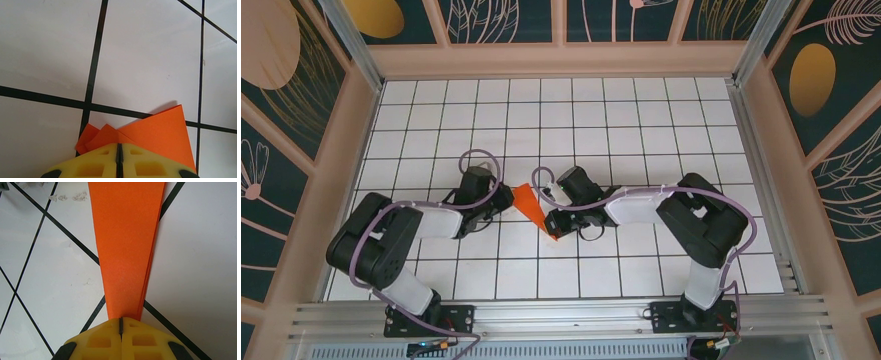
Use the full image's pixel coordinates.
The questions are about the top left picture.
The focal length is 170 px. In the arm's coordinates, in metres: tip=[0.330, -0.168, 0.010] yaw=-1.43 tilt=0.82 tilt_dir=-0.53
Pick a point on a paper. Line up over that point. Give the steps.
Paper: at (161, 131)
Spot straight below the gripper: (115, 149)
Error right in the picture ≈ 0.034 m
Error up in the picture ≈ 0.008 m
Picture right, in the arm's axes = (cos(yaw), sin(yaw)) = (cos(-1.43), sin(-1.43)) = (0.140, -0.990)
Picture up, in the arm's axes = (-sin(yaw), cos(yaw)) = (0.990, 0.140)
Move = error right · picture right + error up · picture up = 0.034 · (0.140, -0.990) + 0.008 · (0.990, 0.140) = (0.013, -0.033) m
New position = tip + move = (0.330, -0.168) + (0.013, -0.033) = (0.343, -0.201) m
Distance to move = √(0.013² + (-0.033)²) = 0.035 m
Lined up already (within 0.02 m)? 0.035 ≥ 0.02, so no
